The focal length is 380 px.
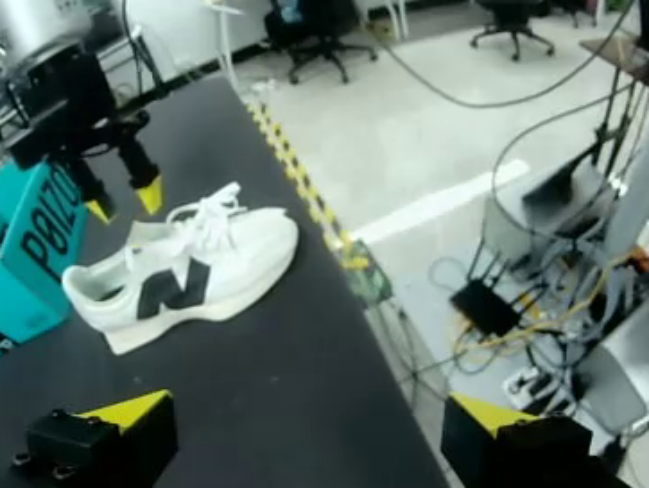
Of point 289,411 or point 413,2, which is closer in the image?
point 289,411

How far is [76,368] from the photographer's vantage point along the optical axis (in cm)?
41.9

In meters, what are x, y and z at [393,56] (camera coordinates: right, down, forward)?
(0.508, -1.360, 2.484)

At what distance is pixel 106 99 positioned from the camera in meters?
0.292

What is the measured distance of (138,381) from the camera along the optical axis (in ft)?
1.292

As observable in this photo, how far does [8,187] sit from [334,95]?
2010 millimetres

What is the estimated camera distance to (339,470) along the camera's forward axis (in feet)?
0.974

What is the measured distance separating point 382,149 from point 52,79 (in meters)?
1.704

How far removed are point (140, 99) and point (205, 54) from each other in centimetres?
70.6

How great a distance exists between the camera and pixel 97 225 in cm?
62.2

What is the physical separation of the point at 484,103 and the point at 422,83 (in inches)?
17.67

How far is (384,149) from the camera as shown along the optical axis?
183.0cm

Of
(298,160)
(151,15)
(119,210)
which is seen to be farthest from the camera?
(151,15)

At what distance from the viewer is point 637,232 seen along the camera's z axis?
0.679 meters

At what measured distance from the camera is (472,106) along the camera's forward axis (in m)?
1.955

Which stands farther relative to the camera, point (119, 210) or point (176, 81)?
point (176, 81)

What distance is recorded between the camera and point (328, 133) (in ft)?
6.635

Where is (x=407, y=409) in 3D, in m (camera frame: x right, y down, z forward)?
(0.078, 0.153, 0.322)

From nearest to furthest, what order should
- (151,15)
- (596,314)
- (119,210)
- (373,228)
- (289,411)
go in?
(289,411) < (119,210) < (596,314) < (373,228) < (151,15)

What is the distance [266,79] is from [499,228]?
224.9 cm

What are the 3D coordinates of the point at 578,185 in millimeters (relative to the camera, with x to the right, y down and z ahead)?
(789, -185, 978)

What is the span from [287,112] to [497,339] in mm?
1852
